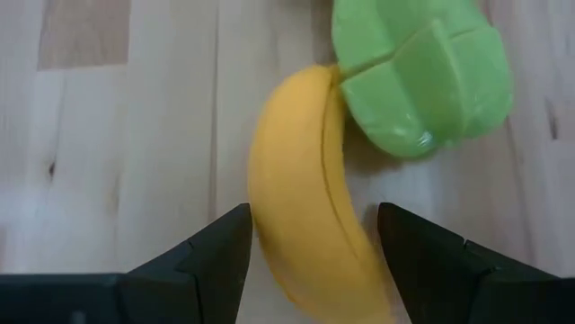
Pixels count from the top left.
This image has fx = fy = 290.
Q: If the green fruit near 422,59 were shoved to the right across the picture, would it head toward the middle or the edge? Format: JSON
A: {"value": "the edge"}
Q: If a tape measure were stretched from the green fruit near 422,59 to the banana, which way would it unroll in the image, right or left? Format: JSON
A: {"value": "left"}
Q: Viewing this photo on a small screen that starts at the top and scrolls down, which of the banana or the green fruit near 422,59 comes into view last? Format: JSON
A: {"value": "the banana"}
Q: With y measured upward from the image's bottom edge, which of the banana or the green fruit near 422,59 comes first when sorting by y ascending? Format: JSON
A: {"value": "the banana"}
